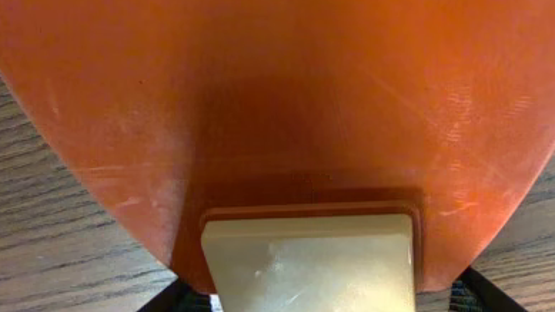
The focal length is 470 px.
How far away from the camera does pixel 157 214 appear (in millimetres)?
84

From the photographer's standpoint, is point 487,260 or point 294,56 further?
point 487,260

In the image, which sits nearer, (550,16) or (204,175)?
(550,16)

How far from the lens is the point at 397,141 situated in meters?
0.067

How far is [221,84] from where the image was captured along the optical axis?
0.227ft

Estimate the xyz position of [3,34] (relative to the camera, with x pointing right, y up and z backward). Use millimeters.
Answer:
(-41, 18, -73)

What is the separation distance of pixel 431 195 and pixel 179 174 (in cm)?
4.1

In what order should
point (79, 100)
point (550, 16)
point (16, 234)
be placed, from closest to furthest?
1. point (550, 16)
2. point (79, 100)
3. point (16, 234)

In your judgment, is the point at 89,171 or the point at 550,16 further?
the point at 89,171

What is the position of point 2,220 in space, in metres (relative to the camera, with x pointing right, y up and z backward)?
(-0.060, -0.014, -0.110)

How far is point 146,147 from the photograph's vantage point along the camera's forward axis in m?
0.077

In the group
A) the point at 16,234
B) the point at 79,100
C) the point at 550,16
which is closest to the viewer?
the point at 550,16

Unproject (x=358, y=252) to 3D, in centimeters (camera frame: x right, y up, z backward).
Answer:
(1.3, -1.5, -7.2)

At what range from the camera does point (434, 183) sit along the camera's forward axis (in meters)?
0.069

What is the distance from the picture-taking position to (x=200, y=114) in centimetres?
7.2

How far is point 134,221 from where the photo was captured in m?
0.085

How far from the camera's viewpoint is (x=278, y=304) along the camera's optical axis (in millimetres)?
81

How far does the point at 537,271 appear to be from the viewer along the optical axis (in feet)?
0.290

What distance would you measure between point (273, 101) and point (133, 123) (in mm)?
23

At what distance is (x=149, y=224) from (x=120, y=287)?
0.037 meters

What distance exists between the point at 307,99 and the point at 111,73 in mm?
30
